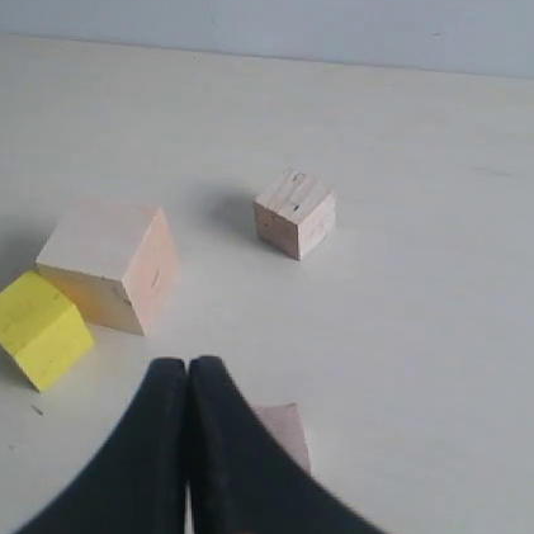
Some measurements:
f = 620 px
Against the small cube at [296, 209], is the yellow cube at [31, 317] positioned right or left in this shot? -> left
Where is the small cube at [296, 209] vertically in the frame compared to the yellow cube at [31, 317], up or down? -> up
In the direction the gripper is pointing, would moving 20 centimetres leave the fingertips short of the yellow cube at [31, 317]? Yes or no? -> yes
